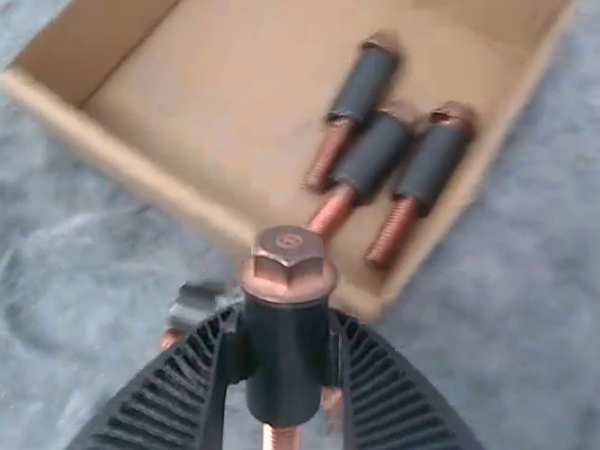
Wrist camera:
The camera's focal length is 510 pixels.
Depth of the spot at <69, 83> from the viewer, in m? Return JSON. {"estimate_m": 0.204}
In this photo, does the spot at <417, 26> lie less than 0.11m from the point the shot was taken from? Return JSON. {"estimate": false}
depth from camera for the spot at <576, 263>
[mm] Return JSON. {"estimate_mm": 191}
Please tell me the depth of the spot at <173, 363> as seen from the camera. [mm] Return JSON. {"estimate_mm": 101}
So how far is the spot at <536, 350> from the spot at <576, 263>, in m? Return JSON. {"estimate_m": 0.039}
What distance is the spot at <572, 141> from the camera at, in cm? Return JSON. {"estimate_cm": 21.2}
